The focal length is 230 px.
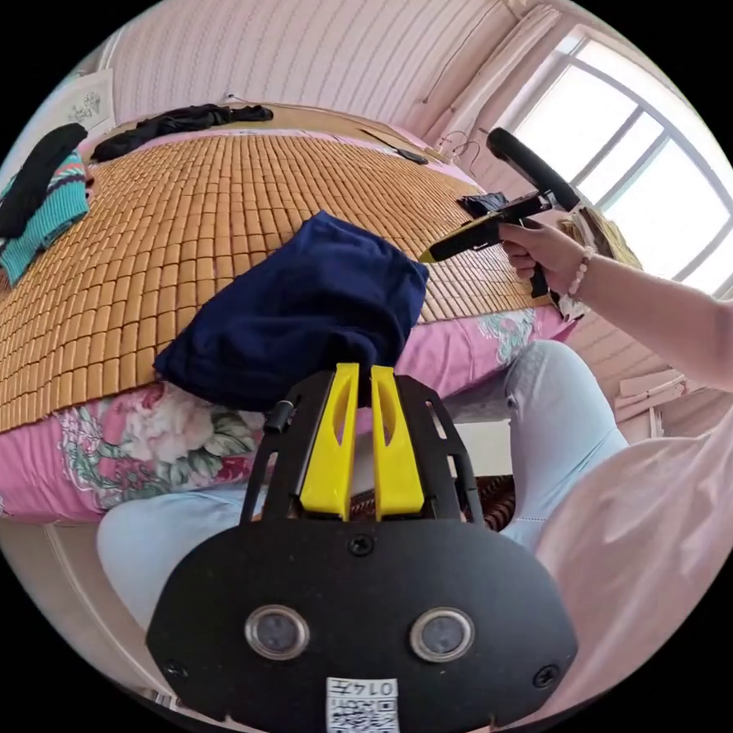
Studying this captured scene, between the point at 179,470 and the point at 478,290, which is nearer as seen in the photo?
the point at 179,470

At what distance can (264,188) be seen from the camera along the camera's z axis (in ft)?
1.121

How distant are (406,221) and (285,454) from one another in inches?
20.64

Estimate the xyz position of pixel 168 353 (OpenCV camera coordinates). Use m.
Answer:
(-0.182, -0.011, 0.167)

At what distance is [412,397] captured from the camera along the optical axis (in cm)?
9.9

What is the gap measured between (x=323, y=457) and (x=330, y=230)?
314 mm

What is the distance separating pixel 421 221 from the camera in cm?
47.5

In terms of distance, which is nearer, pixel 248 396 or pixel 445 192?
pixel 248 396

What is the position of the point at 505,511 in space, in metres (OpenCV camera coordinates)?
(0.193, 0.202, 0.252)

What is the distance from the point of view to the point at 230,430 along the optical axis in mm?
186

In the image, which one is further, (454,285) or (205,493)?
(454,285)

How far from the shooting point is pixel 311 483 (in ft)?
0.216

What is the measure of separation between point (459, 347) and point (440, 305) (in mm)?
74

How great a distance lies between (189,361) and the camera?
0.547 feet

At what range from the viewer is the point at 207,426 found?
177mm

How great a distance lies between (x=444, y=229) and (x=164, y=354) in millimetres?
602

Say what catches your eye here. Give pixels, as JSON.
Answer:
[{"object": "bed", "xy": [94, 453]}, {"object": "black garment", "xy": [36, 176]}]

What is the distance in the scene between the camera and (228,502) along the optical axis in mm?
188
